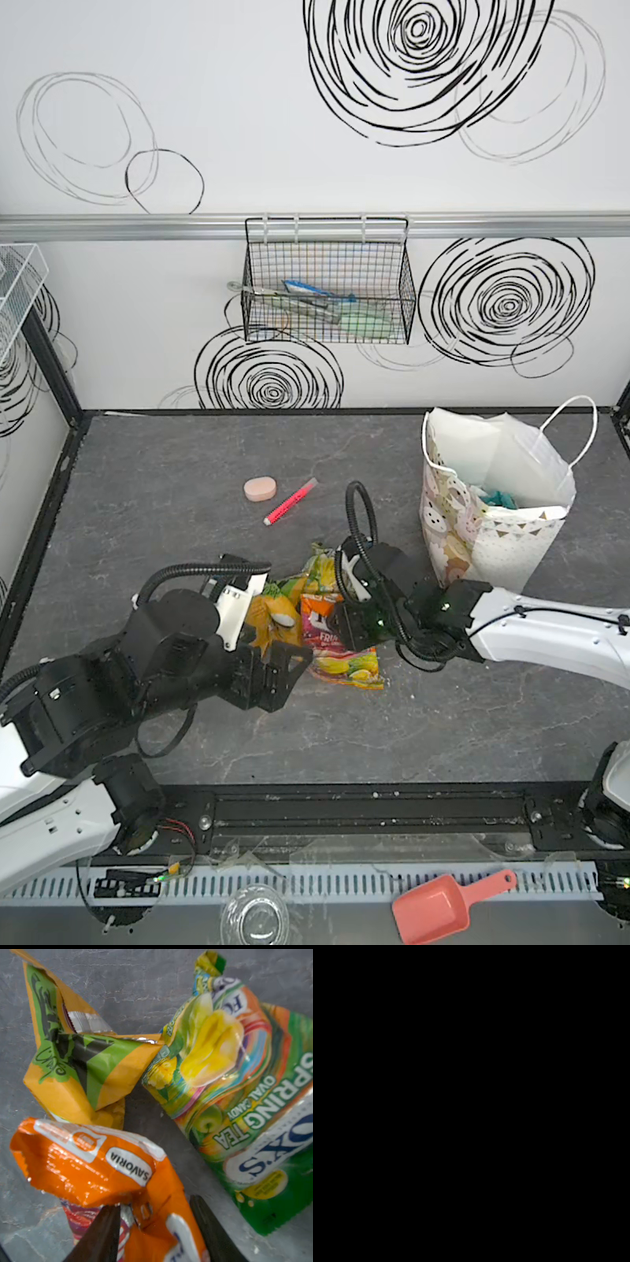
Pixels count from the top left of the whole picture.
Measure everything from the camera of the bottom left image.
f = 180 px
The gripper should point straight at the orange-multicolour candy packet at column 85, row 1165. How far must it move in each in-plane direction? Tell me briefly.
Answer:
2.9 centimeters to the left and 3.4 centimeters up should do it.
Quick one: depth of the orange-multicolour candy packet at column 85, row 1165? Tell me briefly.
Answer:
The camera is 7.3 centimeters from the orange-multicolour candy packet at column 85, row 1165.
